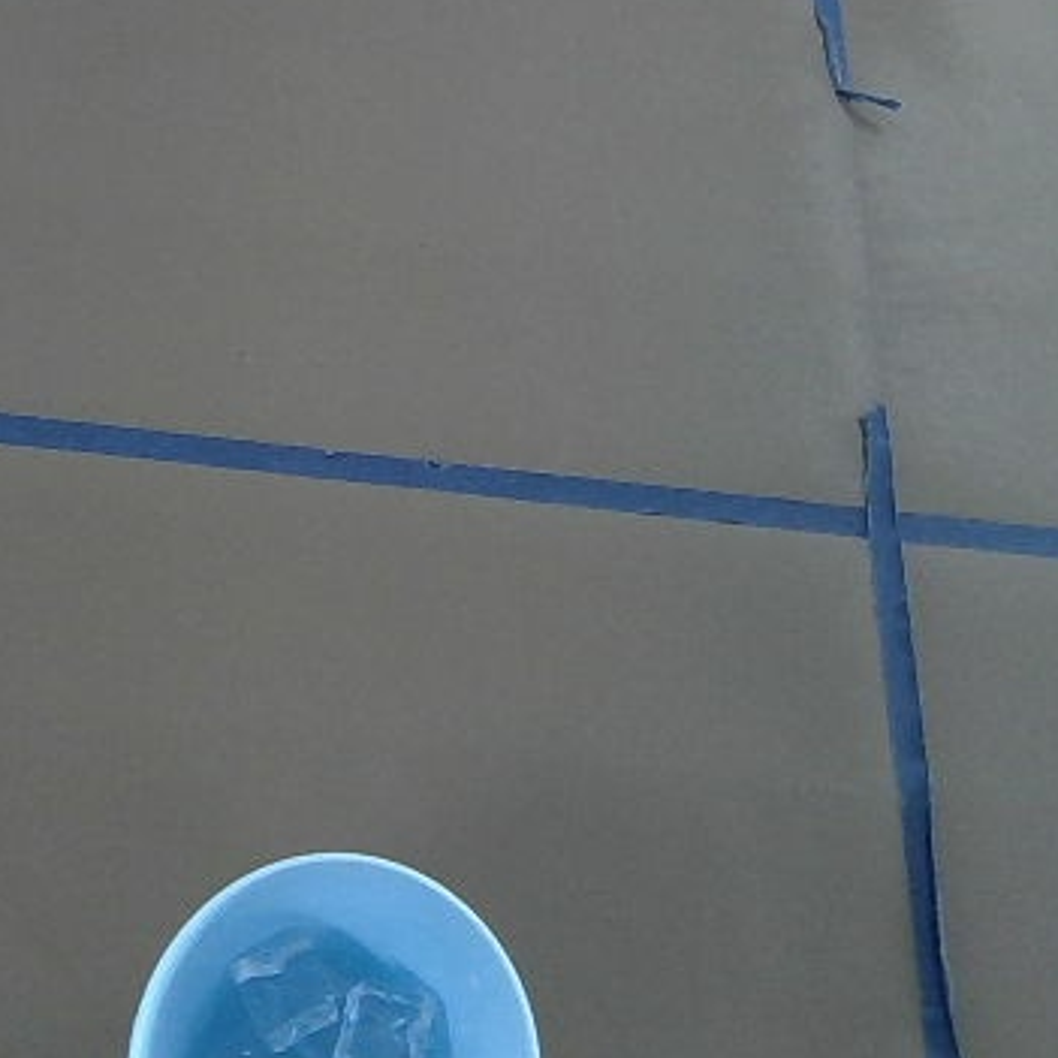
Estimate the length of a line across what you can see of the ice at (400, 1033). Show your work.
Actual span ≈ 2.1 cm
Endpoints: (344, 1021), (435, 1041)
Span in the image = √((435 - 344)² + (1041 - 1021)²) = 93 px
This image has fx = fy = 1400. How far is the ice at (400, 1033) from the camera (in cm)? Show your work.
Depth = focal length · actual span / span in the image = 1400 · 2.1 / 93 = 31.6 cm
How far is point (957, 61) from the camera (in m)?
0.510
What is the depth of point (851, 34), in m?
0.511
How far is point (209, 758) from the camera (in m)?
0.369
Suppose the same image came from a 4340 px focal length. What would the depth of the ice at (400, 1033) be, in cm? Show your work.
Depth = focal length · actual span / span in the image = 4340 · 2.1 / 93 = 98.0 cm
